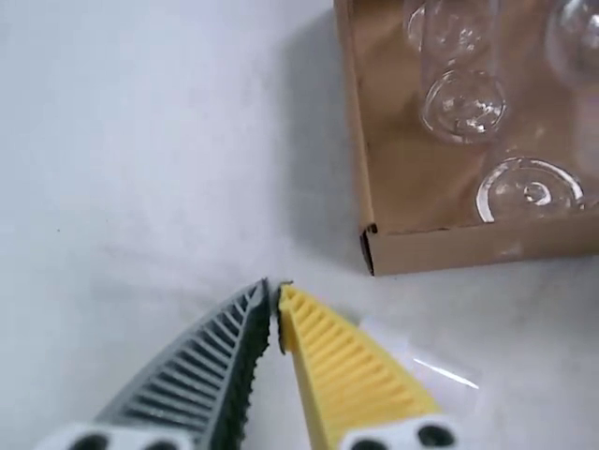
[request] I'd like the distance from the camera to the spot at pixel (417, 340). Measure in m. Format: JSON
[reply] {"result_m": 0.154}
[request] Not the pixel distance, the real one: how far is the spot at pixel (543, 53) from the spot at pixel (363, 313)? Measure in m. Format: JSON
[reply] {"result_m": 0.137}
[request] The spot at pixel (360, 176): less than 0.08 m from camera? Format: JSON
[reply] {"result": false}
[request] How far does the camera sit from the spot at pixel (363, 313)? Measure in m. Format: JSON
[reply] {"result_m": 0.162}
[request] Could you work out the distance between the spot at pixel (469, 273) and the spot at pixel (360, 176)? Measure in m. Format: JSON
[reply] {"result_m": 0.065}
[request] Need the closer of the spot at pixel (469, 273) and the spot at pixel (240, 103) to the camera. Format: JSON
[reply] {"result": "spot at pixel (469, 273)"}
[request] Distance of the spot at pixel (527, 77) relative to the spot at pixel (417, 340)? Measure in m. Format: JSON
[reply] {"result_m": 0.122}
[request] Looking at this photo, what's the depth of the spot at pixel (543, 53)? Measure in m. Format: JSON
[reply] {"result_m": 0.184}
